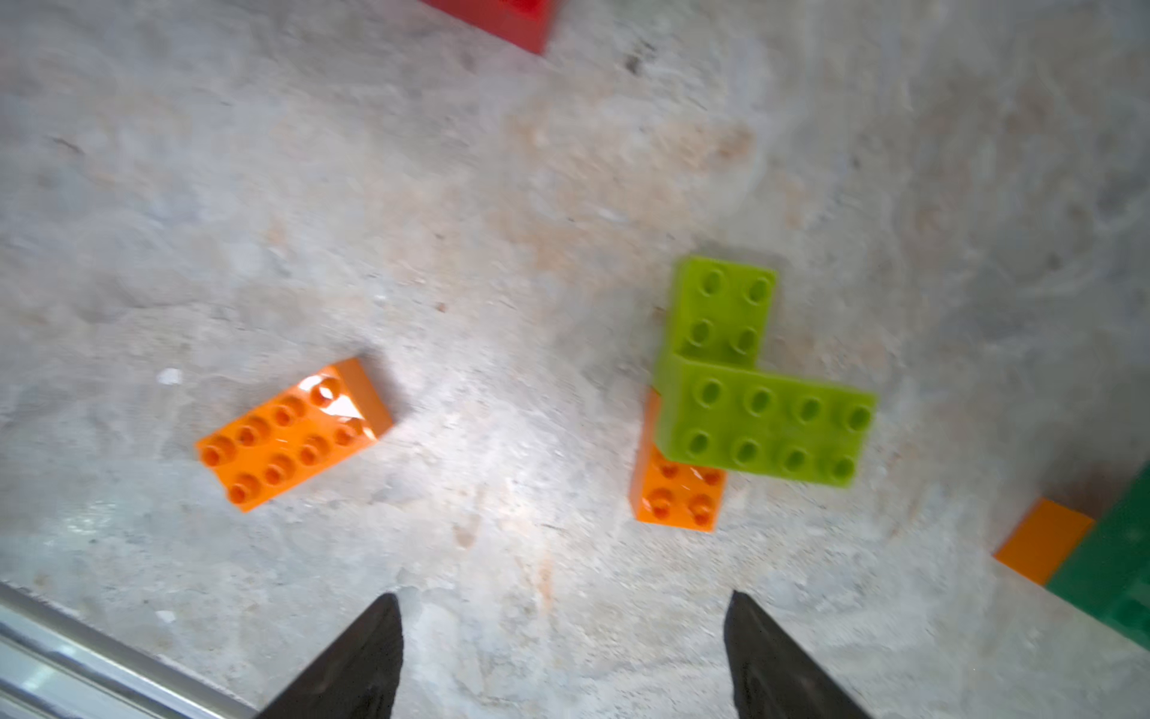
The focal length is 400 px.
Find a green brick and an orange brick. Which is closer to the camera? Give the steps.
Green brick: at (740, 420), depth ≈ 13.1 cm
Orange brick: at (1036, 543), depth ≈ 17.2 cm
Compare the depths: 13.1 < 17.2
Closer to the camera: green brick
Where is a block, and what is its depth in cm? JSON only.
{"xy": [329, 417], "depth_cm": 15.2}
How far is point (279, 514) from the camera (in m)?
0.182
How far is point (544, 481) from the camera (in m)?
0.179
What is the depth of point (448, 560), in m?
0.186
